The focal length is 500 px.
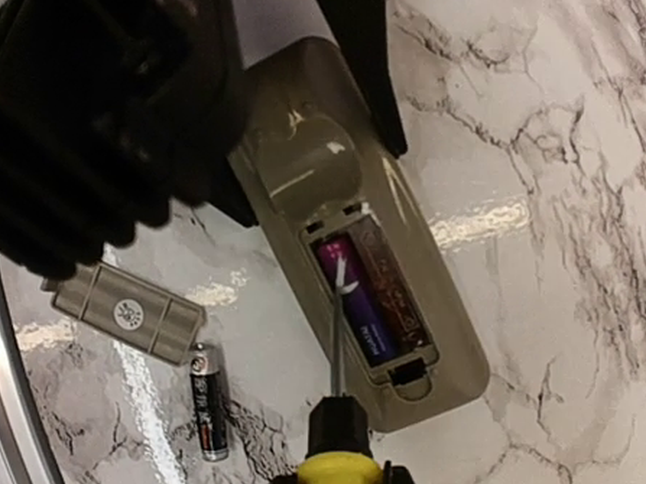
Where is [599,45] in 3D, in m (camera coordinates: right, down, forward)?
(0.129, -0.092, 0.197)

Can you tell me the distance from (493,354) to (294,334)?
78 millimetres

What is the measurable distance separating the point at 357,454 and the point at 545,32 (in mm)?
193

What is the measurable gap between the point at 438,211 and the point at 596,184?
0.076 m

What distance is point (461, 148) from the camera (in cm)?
18.7

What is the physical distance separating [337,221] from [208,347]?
0.065 metres

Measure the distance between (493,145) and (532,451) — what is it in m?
0.128

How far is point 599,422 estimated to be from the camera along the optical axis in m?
0.189

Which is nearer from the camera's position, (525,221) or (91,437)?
(91,437)

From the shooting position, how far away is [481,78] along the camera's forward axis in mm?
189

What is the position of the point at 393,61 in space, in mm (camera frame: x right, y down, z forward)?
(28, -71, 185)

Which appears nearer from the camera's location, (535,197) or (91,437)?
(91,437)

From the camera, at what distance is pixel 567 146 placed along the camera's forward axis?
0.630 feet

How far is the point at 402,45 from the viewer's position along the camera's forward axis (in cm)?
18.6

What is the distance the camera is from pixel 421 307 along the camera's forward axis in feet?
0.496

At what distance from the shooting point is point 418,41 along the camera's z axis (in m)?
0.187

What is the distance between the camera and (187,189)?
0.151 ft

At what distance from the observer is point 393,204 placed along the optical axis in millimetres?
149

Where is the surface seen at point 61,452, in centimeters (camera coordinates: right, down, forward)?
(-10.2, 8.2, 16.5)

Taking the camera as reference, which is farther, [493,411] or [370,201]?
[493,411]

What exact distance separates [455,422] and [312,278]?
85 millimetres
